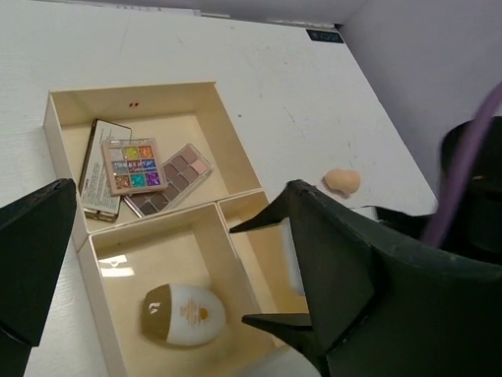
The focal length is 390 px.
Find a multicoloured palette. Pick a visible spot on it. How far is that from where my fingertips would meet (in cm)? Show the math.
Where the fingertips would meet: pixel (180, 188), depth ≈ 14.9 cm
Multicoloured palette: pixel (133, 165), depth ≈ 47.9 cm
Ahead = object depth - fingertip depth = 47.9 - 14.9 = 33.0 cm
Right of the fingertips ≈ -7.0 cm
Down from the fingertips ≈ 1.0 cm
Distance = sqrt(ahead^2 + right^2 + down^2) = sqrt(33.0^2 + (-7.0)^2 + 1.0^2) = 33.7 cm
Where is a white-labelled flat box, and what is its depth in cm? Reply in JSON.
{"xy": [101, 172], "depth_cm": 46.3}
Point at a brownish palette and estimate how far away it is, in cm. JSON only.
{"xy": [179, 175], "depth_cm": 51.6}
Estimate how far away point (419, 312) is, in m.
0.061
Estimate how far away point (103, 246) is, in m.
0.426
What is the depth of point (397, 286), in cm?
6.7
